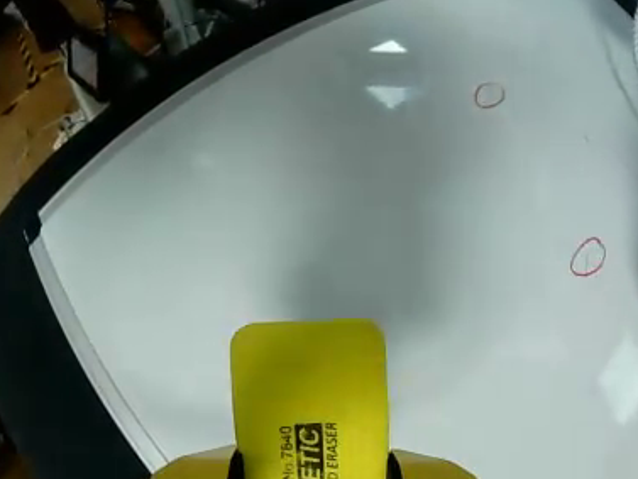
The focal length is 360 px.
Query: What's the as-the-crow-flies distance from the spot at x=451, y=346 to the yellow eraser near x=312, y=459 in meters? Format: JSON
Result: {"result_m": 0.153}
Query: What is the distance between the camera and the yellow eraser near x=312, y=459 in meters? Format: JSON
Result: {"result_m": 0.084}
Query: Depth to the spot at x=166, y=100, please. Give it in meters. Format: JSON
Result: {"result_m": 0.268}
